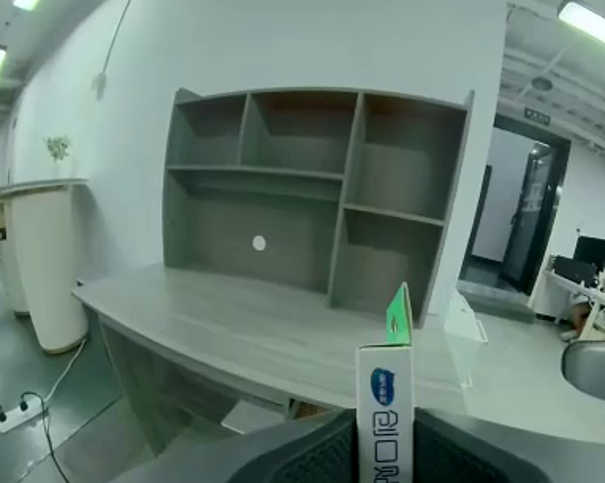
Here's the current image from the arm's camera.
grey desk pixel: column 224, row 320
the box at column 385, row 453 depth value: 67 millimeters.
